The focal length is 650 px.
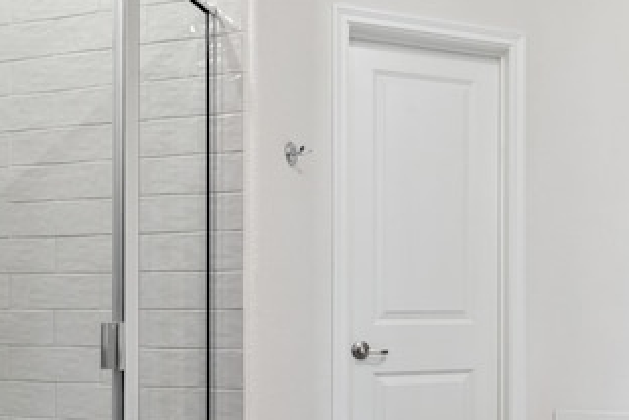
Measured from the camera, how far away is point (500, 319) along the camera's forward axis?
89.8 inches

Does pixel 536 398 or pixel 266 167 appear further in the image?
pixel 536 398

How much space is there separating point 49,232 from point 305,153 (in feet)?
2.49

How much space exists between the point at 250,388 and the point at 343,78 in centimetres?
107

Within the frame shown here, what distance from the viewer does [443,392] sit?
2255 mm

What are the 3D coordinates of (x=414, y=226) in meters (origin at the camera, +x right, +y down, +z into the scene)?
(0.36, 0.06, 2.31)

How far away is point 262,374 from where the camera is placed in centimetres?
175

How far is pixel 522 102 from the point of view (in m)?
2.29

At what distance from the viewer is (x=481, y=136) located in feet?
7.82

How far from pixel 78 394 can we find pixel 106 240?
0.38 metres

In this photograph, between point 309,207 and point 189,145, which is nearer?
point 189,145

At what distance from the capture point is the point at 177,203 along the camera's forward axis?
1.73m

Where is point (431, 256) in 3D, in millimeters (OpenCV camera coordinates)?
(425, 169, 2302)

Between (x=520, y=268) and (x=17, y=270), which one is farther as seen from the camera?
(x=520, y=268)

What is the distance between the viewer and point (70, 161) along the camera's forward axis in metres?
1.71

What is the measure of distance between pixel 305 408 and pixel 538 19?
1.59 meters

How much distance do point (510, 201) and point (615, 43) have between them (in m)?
0.65

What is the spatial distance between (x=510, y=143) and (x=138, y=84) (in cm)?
127

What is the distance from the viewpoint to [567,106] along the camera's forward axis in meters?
2.24

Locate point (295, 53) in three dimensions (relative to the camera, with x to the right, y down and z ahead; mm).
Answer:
(-45, -461, 2050)

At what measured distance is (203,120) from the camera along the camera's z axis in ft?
5.96
